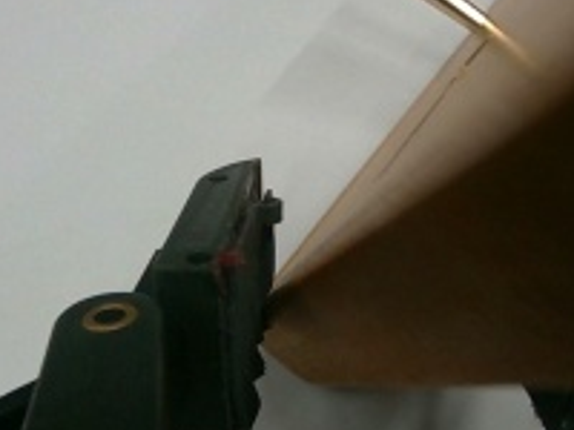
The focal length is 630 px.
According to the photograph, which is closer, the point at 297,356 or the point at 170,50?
the point at 297,356

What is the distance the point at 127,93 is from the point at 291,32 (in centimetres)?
5.2

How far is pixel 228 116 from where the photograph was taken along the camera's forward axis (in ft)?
0.575

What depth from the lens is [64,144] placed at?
0.182 metres

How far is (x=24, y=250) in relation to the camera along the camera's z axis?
16.4 cm

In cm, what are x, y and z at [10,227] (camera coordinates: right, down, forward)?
(-7.3, 0.3, 17.0)

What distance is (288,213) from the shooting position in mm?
154

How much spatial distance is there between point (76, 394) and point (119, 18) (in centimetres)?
17.1

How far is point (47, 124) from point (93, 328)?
5.18 inches

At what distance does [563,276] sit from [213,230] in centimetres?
4.8

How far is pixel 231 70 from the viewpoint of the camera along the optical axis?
18.5 cm

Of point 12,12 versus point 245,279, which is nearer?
point 245,279

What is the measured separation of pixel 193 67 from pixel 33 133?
0.051 metres

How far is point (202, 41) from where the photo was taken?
19.4 centimetres

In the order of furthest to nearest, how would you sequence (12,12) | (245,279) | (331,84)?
1. (12,12)
2. (331,84)
3. (245,279)

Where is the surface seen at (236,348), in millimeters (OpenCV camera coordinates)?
(-6, 17, 82)

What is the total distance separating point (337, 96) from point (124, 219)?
0.066 meters

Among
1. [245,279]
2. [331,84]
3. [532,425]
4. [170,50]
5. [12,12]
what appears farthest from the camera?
[12,12]

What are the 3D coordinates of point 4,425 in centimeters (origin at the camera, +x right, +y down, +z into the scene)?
(-3.0, 2.3, 6.9)

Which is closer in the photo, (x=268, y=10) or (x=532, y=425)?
(x=532, y=425)

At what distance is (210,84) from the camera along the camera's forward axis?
18.3cm

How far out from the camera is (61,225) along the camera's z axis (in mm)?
167

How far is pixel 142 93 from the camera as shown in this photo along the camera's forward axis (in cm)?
18.7
